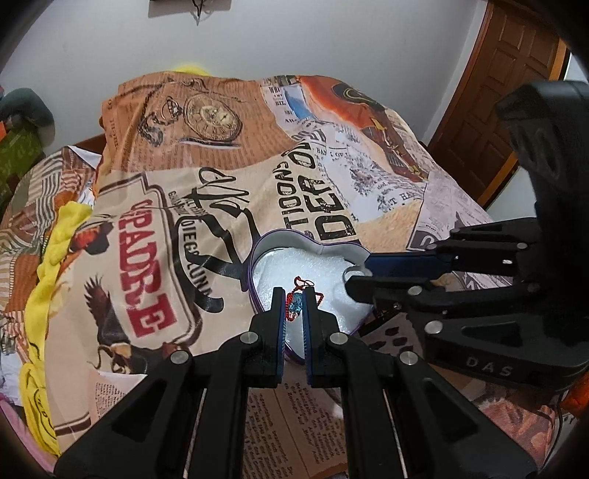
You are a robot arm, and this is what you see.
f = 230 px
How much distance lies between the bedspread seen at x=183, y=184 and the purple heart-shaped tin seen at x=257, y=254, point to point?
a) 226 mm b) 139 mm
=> a
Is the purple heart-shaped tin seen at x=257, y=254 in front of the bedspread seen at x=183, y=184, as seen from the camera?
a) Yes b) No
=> a
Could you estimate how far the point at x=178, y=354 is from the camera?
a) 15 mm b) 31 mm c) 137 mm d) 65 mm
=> d
